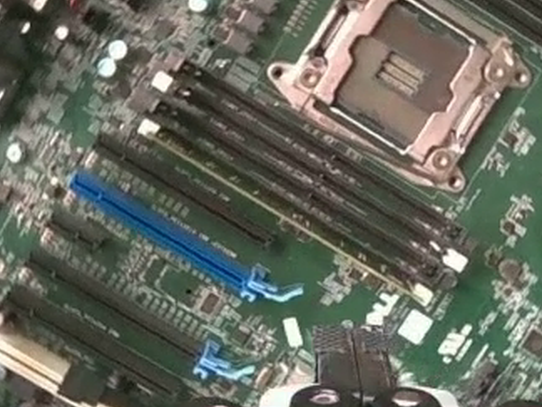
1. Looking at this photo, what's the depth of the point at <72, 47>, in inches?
I'd say 11.6 in.
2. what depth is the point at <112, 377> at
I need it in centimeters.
I'd say 31.2 cm.
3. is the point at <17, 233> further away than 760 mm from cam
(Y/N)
N
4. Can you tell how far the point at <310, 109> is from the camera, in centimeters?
I'd say 29.5 cm.
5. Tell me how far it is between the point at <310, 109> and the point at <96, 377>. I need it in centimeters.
Roughly 15.2 cm.
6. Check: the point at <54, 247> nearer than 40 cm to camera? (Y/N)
Y
